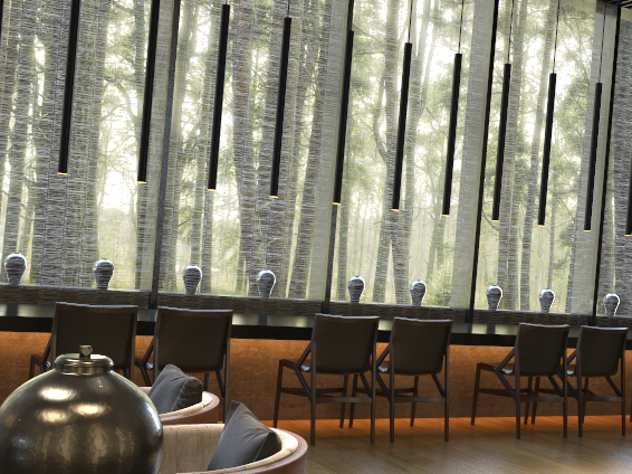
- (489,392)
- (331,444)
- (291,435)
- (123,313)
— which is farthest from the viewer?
(489,392)

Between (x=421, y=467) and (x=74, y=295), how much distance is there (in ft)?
10.7

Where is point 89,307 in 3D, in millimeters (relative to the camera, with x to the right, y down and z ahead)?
(-1254, 399, 5669)

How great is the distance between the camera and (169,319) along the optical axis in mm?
5923

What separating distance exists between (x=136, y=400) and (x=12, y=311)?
4.74 m

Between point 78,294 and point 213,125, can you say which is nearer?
point 213,125

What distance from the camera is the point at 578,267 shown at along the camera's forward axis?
976 centimetres

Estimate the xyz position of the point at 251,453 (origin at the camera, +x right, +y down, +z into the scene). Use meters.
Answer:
(-0.20, 0.68, 3.12)

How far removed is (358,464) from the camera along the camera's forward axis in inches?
226

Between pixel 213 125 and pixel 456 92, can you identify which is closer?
pixel 213 125

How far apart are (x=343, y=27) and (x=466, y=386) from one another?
10.7 feet

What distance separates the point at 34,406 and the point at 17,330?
4415 mm

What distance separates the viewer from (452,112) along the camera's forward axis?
25.1 ft

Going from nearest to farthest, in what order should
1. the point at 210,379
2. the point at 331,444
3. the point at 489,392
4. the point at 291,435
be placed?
the point at 291,435 < the point at 331,444 < the point at 210,379 < the point at 489,392

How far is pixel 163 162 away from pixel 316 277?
1638 mm

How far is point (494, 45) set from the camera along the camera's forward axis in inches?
362

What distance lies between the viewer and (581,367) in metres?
7.23

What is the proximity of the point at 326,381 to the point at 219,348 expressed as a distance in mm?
1356

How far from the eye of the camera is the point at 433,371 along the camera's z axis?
676 cm

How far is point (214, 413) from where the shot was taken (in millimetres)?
3898

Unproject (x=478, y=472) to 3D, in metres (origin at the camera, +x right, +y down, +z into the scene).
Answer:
(0.95, 1.39, 5.73)

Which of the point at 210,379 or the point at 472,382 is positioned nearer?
the point at 210,379

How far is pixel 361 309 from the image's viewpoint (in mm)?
8740
